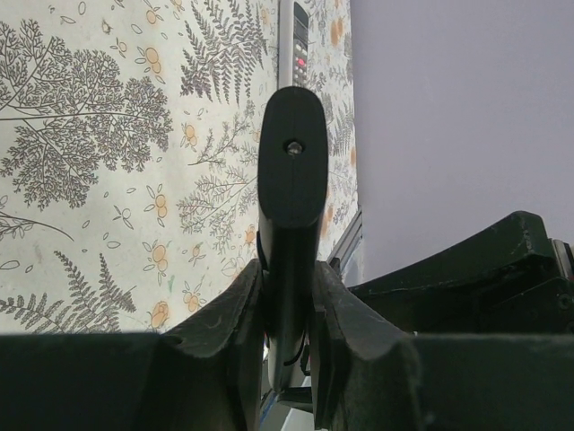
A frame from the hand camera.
Estimate the distance between the camera and pixel (470,218). Answer in cm.

Around 77.7 centimeters.

I want the one farther from the camera, pixel (257,137) or pixel (21,324).

Pixel (257,137).

Checking: how far is pixel (56,204) from my camera right now, in cm?

Around 20.0 centimeters.

Depth estimate for pixel (393,292), please. Answer in cm.

Around 17.6 centimeters.

Work out how far pixel (249,273) is from the camera's viewpoint. Answer in cm.

Around 12.2 centimeters.

From where this photo was taken, how far away is pixel (195,338), in cm?

Around 7.3 centimeters.

